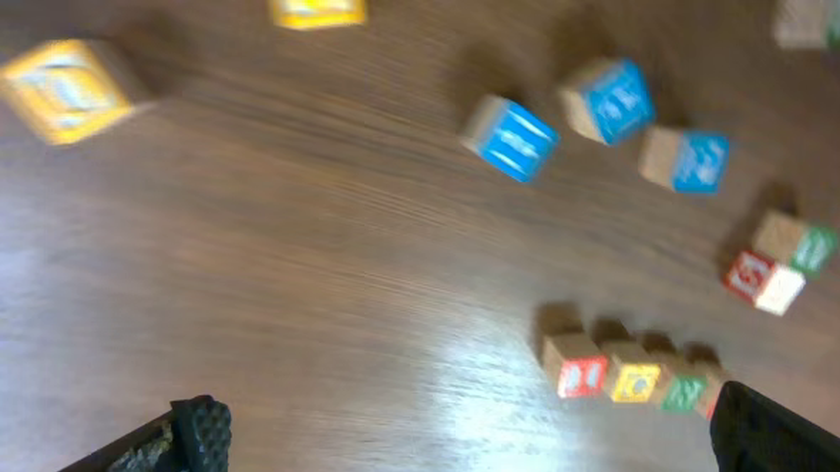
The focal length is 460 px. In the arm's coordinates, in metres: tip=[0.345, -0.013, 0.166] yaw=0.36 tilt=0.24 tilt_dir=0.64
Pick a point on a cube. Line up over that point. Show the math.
Cube: pixel (74, 91)
Going straight down, the gripper lands at: (381, 197)
Offset right in the picture ≈ -0.119 m
Offset up in the picture ≈ 0.058 m
Picture right, in the arm's axes = (cos(yaw), sin(yaw)) = (cos(0.36), sin(0.36)) = (0.936, 0.352)
Picture up, in the arm's axes = (-sin(yaw), cos(yaw)) = (-0.352, 0.936)
Move = offset right × picture right + offset up × picture up = -0.119 × (0.936, 0.352) + 0.058 × (-0.352, 0.936) = (-0.132, 0.012) m
New position = tip + move = (0.345, -0.013) + (-0.132, 0.012) = (0.213, -0.001) m
Distance to move = √((-0.132)² + 0.012²) = 0.133 m
Lined up already (within 0.02 m)? 0.133 ≥ 0.02, so no
